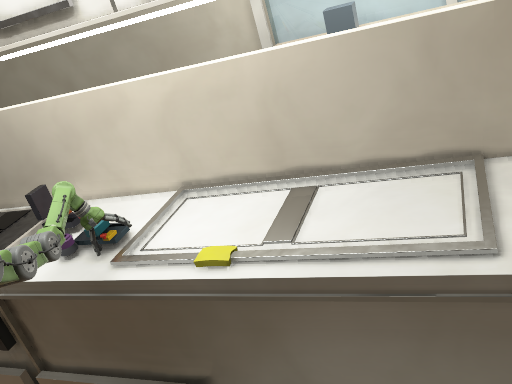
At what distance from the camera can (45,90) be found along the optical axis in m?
3.46

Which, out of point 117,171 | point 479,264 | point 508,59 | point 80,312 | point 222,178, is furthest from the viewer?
point 117,171

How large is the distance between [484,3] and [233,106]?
94.0cm

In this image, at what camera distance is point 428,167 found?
1746 mm

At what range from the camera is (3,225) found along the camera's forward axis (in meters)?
2.38

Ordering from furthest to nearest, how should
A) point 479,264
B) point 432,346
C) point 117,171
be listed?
1. point 117,171
2. point 432,346
3. point 479,264

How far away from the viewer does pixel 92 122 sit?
219.8cm

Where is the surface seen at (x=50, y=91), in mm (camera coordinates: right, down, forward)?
(-1471, -719, 3445)

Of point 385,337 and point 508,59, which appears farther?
point 508,59

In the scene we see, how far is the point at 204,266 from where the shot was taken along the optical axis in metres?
1.57

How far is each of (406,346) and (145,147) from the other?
4.495ft

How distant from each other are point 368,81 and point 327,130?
0.24m

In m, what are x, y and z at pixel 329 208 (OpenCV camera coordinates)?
(0.258, 0.058, 1.692)

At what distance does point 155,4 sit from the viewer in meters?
1.84

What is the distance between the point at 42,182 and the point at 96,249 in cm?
87.7

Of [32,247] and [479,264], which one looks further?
[32,247]

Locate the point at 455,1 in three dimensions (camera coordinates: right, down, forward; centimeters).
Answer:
(97.1, -92.7, 234.2)

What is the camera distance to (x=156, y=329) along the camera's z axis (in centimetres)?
177.6

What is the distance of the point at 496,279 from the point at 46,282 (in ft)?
4.92

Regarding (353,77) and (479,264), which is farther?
(353,77)

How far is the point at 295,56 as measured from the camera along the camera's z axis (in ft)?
5.73

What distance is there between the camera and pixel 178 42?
9.648ft

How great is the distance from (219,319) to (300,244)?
0.39 meters
